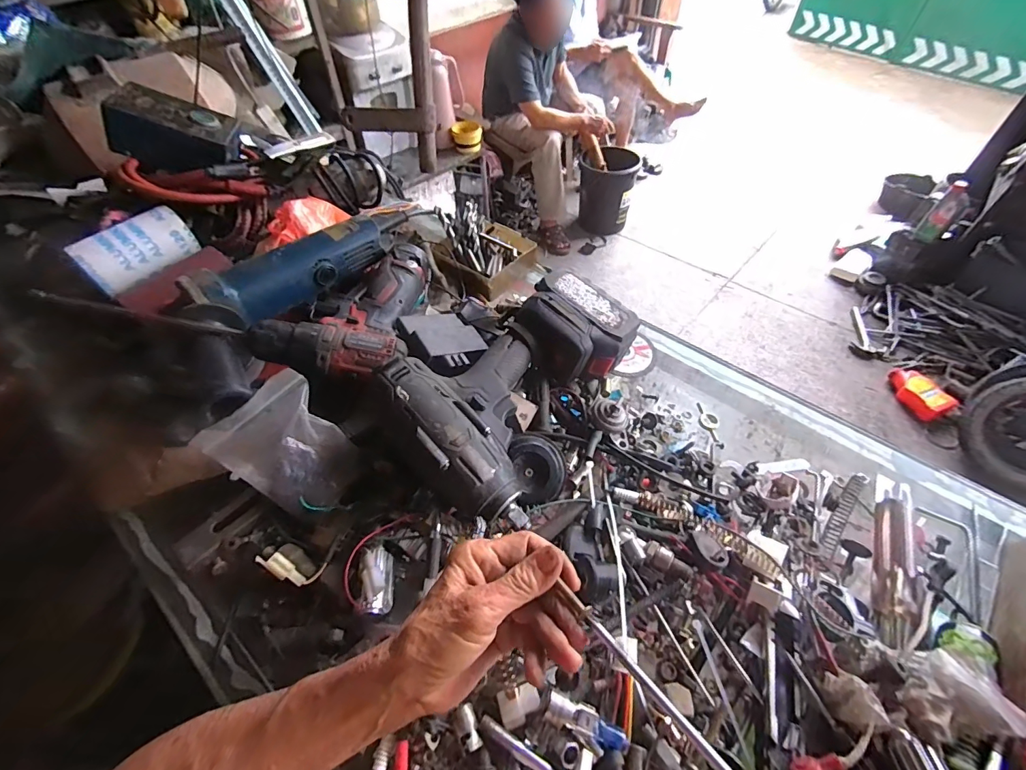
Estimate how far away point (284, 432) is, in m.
0.332
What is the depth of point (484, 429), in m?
0.378
